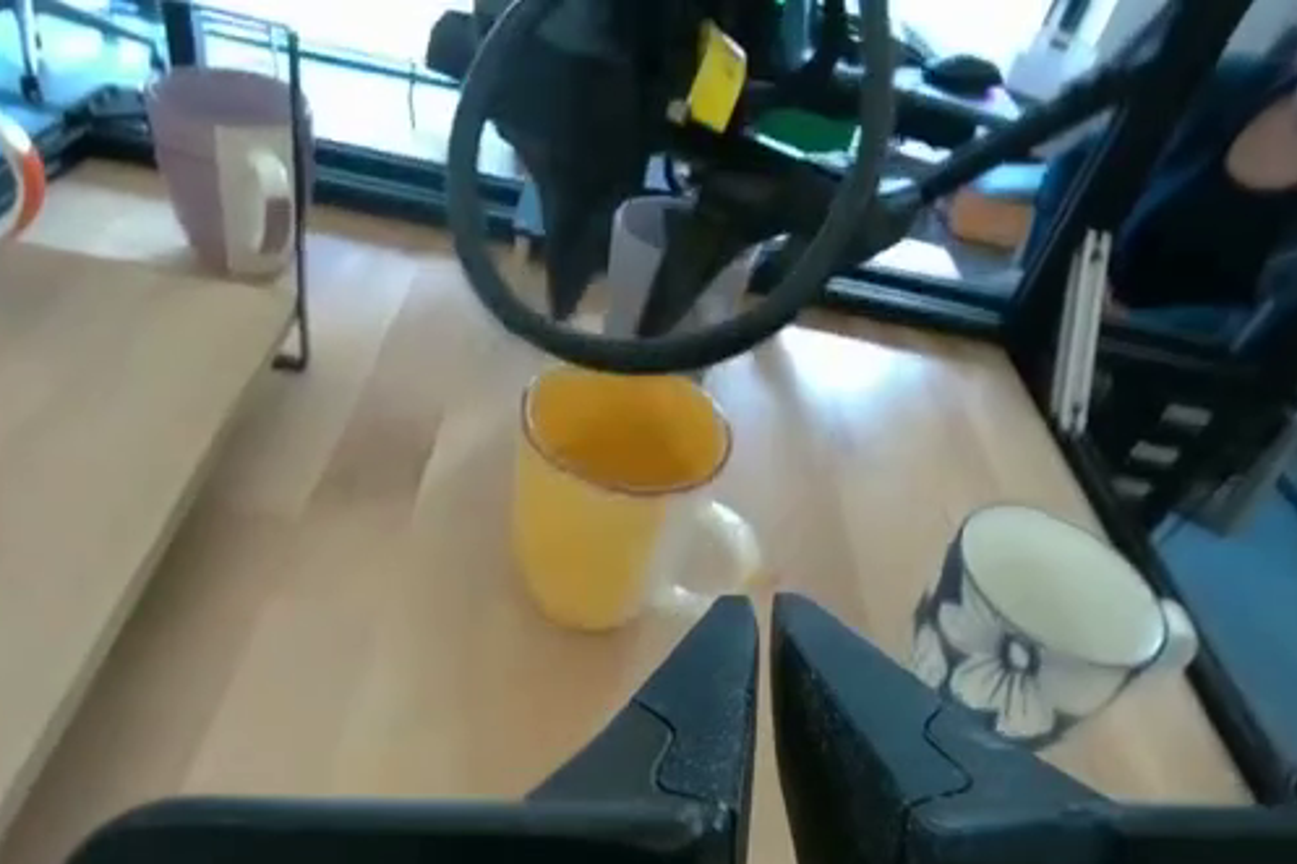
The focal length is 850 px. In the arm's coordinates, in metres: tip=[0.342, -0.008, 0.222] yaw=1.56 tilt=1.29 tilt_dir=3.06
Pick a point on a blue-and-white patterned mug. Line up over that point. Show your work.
Blue-and-white patterned mug: at (1045, 625)
Going straight down, the gripper lands: below the image
Error right in the image ≈ 0.162 m
Error up in the image ≈ 0.148 m
Image right, in the arm's axes = (cos(yaw), sin(yaw)) = (cos(1.56), sin(1.56)) = (0.011, 1.000)
Image up, in the arm's axes = (-sin(yaw), cos(yaw)) = (-1.000, 0.011)
Move = error right × image right + error up × image up = 0.162 × (0.011, 1.000) + 0.148 × (-1.000, 0.011) = (-0.146, 0.164) m
Target = tip + move = (0.342, -0.008) + (-0.146, 0.164) = (0.196, 0.156) m
Distance to move = √((-0.146)² + 0.164²) = 0.220 m
Lined up before the move (within 0.02 m)? 0.220 ≥ 0.02, so no
